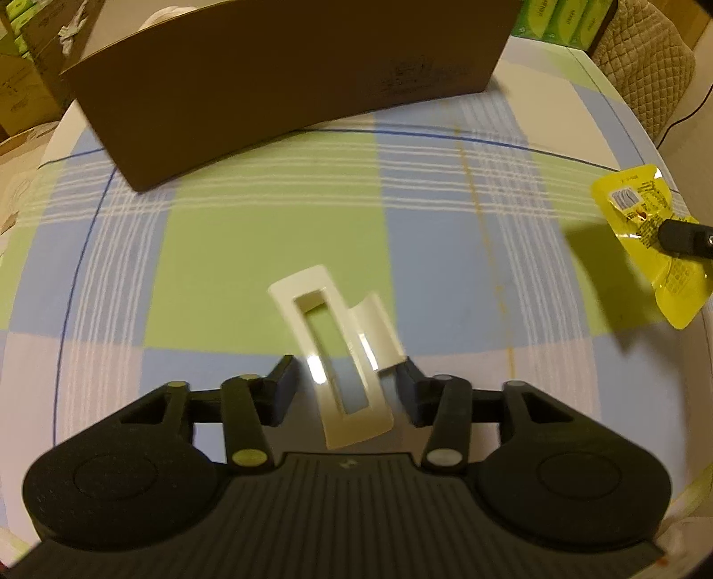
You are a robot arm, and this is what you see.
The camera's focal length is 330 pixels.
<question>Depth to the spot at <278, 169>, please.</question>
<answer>The camera is 198 mm from the spot at <278, 169>.</answer>
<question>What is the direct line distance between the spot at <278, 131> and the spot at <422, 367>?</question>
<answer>The distance is about 178 mm.</answer>
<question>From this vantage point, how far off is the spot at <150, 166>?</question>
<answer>175 mm from the camera.</answer>
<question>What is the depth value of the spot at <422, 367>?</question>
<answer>Roughly 171 mm from the viewpoint.</answer>
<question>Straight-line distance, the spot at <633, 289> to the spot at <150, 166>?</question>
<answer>Roughly 346 mm.</answer>
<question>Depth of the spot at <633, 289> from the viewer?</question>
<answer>Maybe 177 mm.</answer>
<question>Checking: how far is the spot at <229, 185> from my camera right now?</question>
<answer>Roughly 193 mm.</answer>
